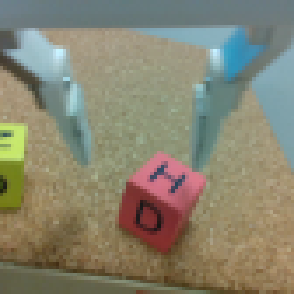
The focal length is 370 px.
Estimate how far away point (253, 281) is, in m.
0.205
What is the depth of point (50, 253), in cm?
19.1
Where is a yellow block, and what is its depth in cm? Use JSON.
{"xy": [12, 190], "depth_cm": 20.1}
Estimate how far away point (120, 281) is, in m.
0.192
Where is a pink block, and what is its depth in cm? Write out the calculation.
Location: (159, 201)
Edge pixels: (129, 179), (187, 218)
Apparent size = sqrt((187 - 129)**2 + (218 - 179)**2) = 70 px
Physical size ~ 3.7 cm
Distance from the camera = focal length * physical size / apparent size = 370 * 3.7 / 70 = 19.6 cm
